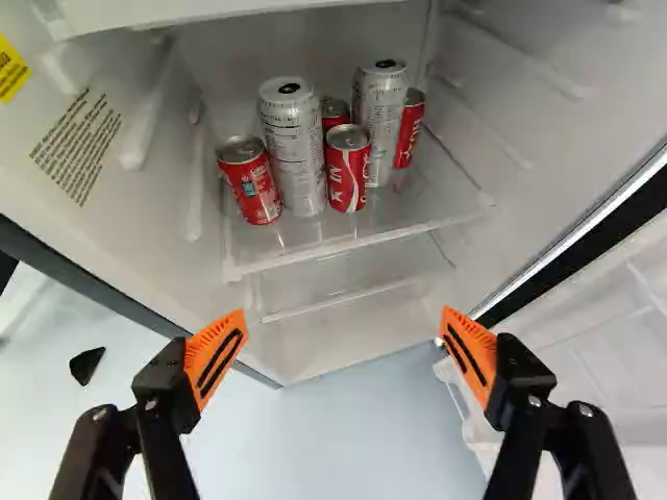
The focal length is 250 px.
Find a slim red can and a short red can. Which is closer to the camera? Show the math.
Slim red can: at (348, 141), depth ≈ 29.0 cm
Short red can: at (415, 101), depth ≈ 34.2 cm
Depths: 29.0 < 34.2
Closer: slim red can
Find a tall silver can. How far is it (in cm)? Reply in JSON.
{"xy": [380, 82], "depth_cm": 27.4}
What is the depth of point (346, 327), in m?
0.649
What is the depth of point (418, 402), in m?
0.551
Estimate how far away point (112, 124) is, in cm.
16.1
